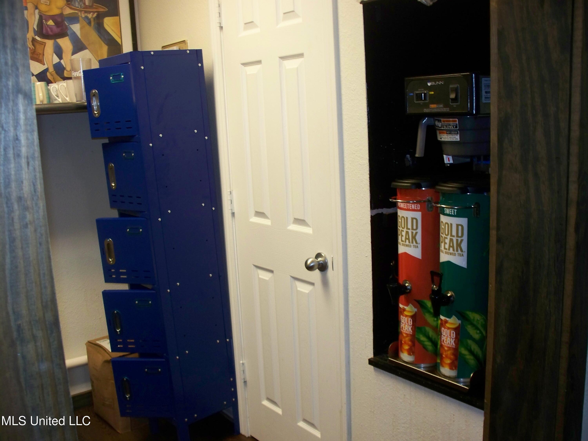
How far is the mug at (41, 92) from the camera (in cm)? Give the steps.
Edges: (41, 81), (43, 103)
Actual size ≈ 9.3 cm
Apparent size = √((43 - 41)² + (103 - 81)²) = 22 px
Focal length ≈ 610 px
Depth = focal length · actual size / apparent size = 610 · 9.3 / 22 = 257.9 cm
